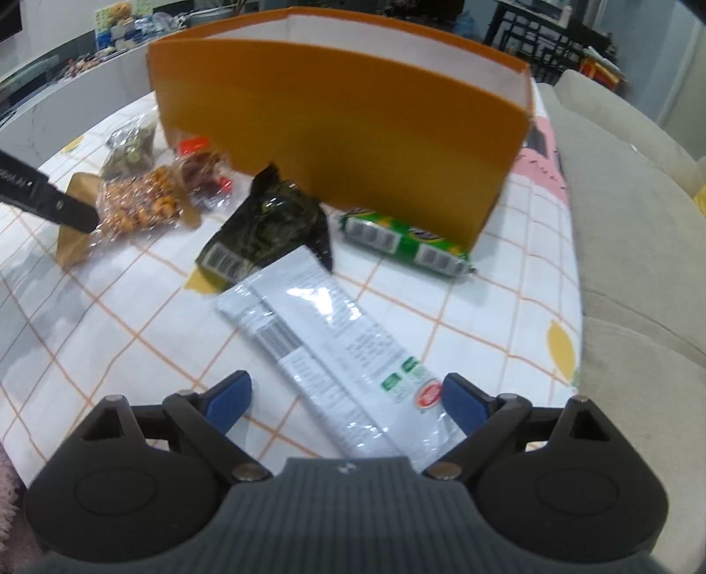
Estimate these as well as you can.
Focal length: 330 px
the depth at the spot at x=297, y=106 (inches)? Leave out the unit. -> 7.1
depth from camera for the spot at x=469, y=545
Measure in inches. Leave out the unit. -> 1.4
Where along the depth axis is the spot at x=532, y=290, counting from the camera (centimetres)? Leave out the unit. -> 21.3
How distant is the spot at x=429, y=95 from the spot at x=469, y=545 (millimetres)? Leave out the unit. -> 177
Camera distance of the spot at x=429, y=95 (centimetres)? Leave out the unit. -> 14.2
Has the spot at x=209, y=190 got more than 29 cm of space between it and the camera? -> nope
